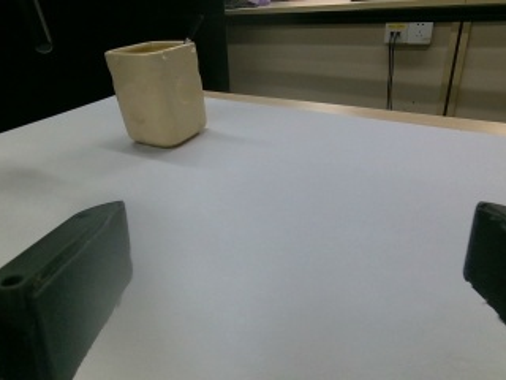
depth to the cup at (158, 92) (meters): 0.369
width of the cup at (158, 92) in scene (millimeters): 98
